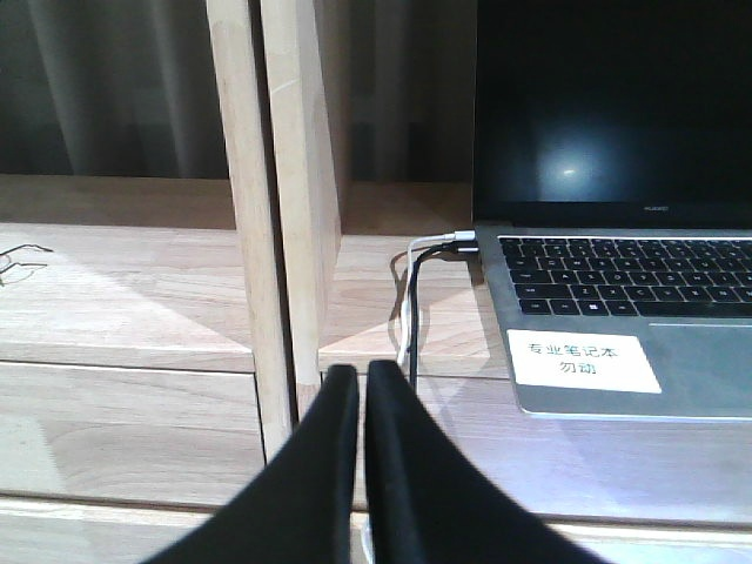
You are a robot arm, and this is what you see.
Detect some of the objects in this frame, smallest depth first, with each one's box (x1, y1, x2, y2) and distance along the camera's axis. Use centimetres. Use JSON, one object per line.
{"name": "thin dark wire", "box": [408, 242, 456, 389], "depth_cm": 37.2}
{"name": "white cable", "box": [396, 230, 475, 367], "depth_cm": 48.7}
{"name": "gray laptop", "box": [474, 0, 752, 418], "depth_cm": 49.7}

